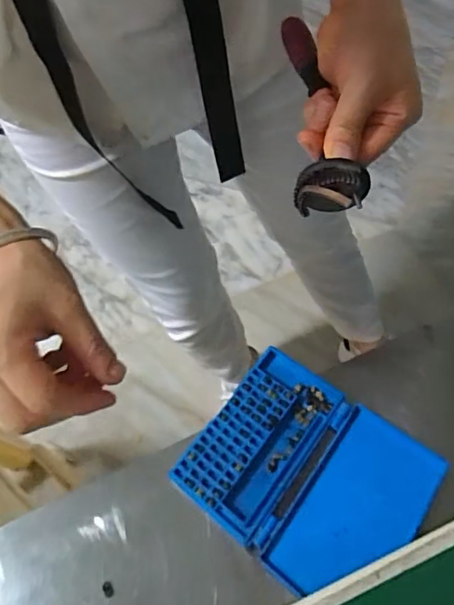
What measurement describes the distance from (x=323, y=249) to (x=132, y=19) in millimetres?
450

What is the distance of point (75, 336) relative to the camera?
0.344 metres

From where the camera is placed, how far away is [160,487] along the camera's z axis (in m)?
0.340

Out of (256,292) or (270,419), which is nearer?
(270,419)

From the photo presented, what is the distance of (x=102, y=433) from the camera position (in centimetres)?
113.5

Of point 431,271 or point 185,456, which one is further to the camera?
point 431,271

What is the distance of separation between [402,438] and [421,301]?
990 mm

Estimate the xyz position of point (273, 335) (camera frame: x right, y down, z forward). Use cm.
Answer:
(10.4, 6.5, 115.6)

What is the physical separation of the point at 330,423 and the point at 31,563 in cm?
18.5

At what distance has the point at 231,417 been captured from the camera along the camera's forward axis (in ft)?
1.133

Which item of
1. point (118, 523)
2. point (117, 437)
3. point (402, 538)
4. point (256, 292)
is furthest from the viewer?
point (256, 292)

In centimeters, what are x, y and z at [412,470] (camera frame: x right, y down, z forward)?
(10.7, 9.4, 31.3)

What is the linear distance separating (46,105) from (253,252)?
0.865 metres

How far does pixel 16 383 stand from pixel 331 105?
24.8 centimetres

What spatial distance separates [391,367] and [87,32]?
0.362m

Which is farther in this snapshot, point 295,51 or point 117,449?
point 117,449

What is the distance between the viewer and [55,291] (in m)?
0.337

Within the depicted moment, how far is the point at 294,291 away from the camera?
123.8 cm

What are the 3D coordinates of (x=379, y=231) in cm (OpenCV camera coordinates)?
(39.9, -18.6, 132.5)

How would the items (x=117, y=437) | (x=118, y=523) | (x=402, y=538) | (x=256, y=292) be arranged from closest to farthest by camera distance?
1. (x=402, y=538)
2. (x=118, y=523)
3. (x=117, y=437)
4. (x=256, y=292)

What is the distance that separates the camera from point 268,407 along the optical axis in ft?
1.129

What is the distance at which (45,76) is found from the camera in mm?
459

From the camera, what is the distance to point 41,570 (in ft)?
1.093
